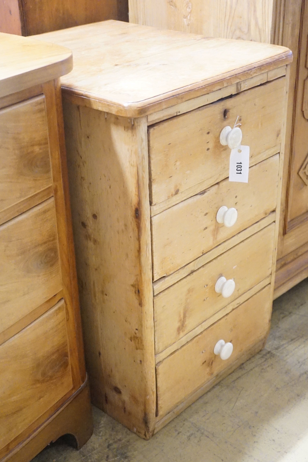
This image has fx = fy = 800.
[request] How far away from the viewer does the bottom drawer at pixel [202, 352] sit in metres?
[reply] 1.81 m
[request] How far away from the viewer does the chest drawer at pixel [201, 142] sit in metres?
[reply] 1.56 m
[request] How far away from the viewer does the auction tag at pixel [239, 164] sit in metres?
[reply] 1.64 m
